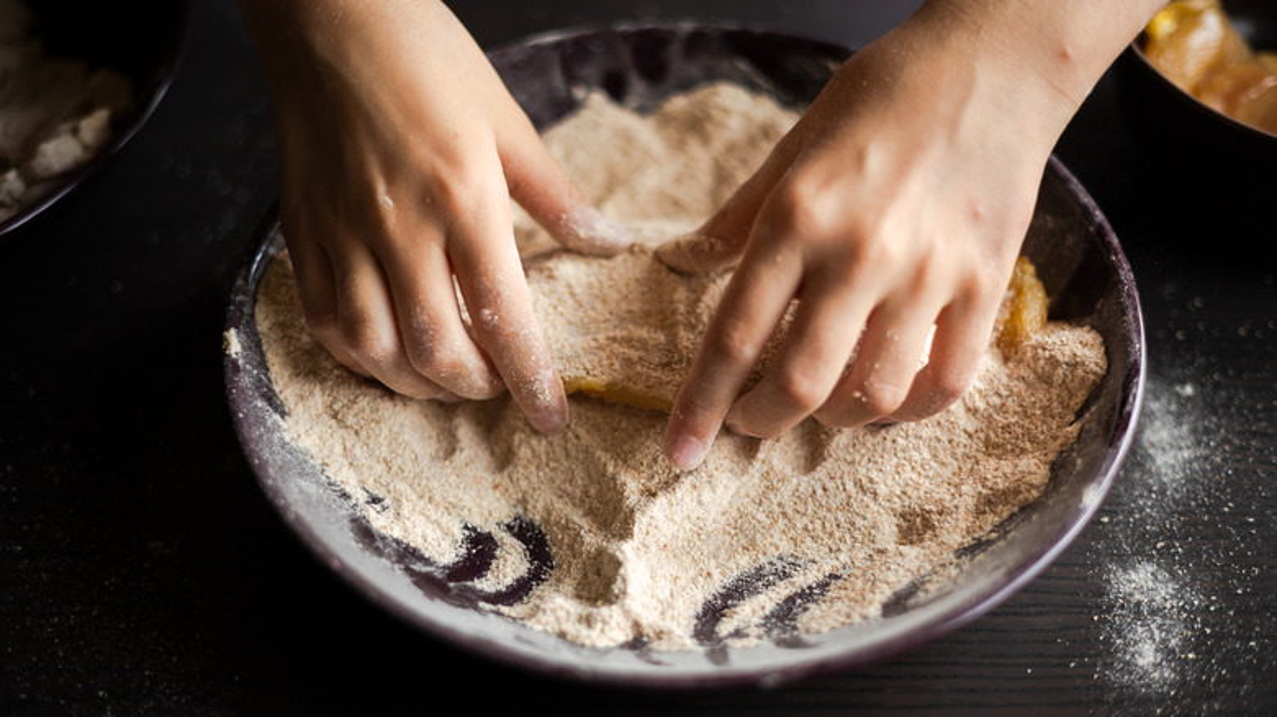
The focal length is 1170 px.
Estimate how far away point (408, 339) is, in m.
0.378
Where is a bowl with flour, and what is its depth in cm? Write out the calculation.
Position in the image: (604, 477)
Endpoints: (238, 418), (1135, 418)
Apparent size = 1135 − 238 = 897 px
Actual size ≈ 29.7 cm
Distance from the camera = focal length × actual size ÷ apparent size = 1170 × 29.7 ÷ 897 = 38.7 cm
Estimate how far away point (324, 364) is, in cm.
41.5
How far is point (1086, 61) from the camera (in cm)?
37.4
